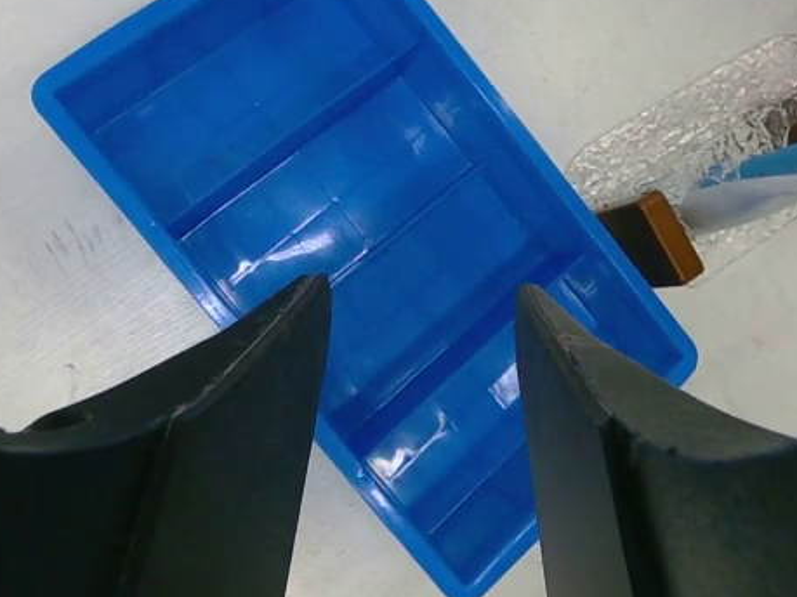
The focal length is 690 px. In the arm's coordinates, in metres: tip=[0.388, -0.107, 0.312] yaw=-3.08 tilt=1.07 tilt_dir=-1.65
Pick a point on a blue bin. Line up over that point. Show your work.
Blue bin: at (200, 118)
Where the gripper would land: (319, 317)
Error right in the picture: about -0.080 m
Error up in the picture: about 0.122 m
Picture right, in the arm's axes = (cos(yaw), sin(yaw)) = (cos(-3.08), sin(-3.08)) = (-0.998, -0.062)
Picture up, in the arm's axes = (-sin(yaw), cos(yaw)) = (0.062, -0.998)
Move = error right * picture right + error up * picture up = -0.080 * (-0.998, -0.062) + 0.122 * (0.062, -0.998) = (0.087, -0.117) m
Target = tip + move = (0.388, -0.107) + (0.087, -0.117) = (0.475, -0.224) m
Length of the move = sqrt(0.087^2 + (-0.117)^2) = 0.146 m
Lined up already (within 0.02 m)? 0.146 >= 0.02, so no
